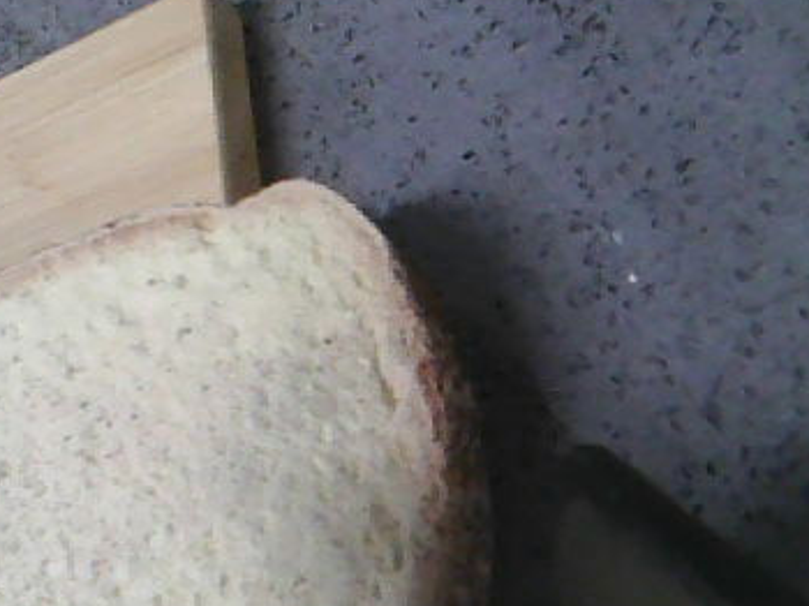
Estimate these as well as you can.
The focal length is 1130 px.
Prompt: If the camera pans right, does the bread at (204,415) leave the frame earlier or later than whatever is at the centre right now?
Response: Earlier.

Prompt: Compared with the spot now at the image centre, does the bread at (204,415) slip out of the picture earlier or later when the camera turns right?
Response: Earlier.

